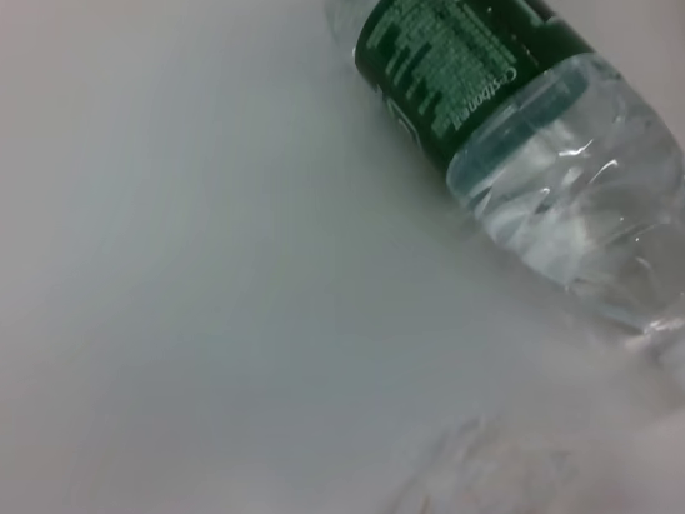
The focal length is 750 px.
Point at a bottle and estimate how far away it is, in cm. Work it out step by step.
Location: (565, 165)
Edges: (456, 198), (602, 58)
Span in the image = sqrt((602 - 456)**2 + (198 - 58)**2) = 202 px
Actual span ~ 5.9 cm
Distance = focal length * actual span / span in the image = 750 * 5.9 / 202 = 21.9 cm
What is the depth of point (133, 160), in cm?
28.5
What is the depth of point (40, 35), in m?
0.311
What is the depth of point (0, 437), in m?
0.244
